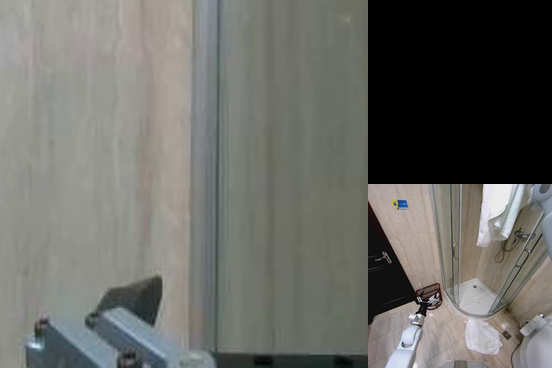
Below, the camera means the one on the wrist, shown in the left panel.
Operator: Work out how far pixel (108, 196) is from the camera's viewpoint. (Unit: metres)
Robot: It's about 0.825m away.
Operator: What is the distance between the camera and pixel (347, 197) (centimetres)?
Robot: It's about 62.4cm away.
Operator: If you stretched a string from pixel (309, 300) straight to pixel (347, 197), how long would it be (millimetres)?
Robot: Just about 125mm.
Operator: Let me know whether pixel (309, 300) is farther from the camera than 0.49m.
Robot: Yes.
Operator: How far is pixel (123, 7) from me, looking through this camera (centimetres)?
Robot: Pixel (123, 7) sits about 82.6cm away.
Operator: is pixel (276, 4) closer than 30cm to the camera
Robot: No.
